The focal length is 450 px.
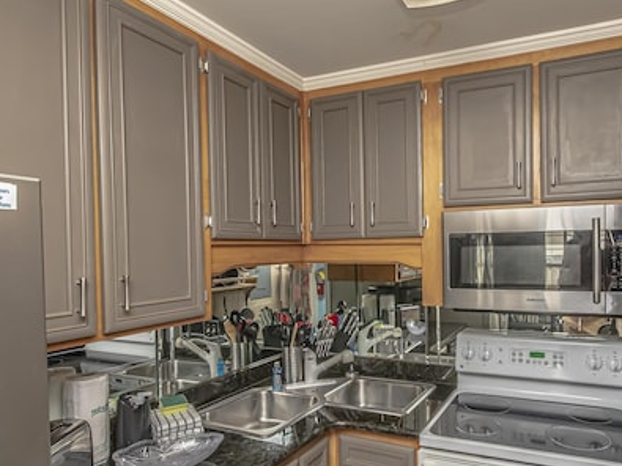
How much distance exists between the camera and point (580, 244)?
1617 millimetres

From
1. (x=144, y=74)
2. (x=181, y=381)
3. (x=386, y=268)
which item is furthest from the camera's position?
(x=386, y=268)

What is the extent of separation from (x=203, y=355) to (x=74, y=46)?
1.26 metres

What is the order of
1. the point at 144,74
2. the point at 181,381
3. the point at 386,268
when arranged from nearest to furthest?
the point at 144,74
the point at 181,381
the point at 386,268

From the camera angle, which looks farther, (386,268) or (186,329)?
(386,268)

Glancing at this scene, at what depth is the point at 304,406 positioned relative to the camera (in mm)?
2070

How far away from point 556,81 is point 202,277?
5.28 ft

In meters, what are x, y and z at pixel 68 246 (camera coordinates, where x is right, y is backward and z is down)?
(-0.64, -1.36, 0.04)

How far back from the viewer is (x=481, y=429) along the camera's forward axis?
1.59m

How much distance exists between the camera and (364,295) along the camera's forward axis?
247cm

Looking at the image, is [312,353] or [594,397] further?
[312,353]

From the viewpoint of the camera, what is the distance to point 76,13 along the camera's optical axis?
1.44 metres

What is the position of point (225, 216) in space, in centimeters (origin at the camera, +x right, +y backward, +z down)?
(-33, -190, -6)

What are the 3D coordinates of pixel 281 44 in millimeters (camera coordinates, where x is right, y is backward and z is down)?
(-111, -2038, -807)

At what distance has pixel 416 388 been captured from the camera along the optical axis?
215cm

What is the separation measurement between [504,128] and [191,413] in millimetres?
1676

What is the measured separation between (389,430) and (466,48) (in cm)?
164

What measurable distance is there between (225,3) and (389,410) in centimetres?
167

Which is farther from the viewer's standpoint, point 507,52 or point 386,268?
point 386,268

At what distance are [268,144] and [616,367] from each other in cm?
179

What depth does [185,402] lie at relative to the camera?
1750 mm

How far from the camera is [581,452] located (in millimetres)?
1329

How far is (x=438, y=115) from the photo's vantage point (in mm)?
2011
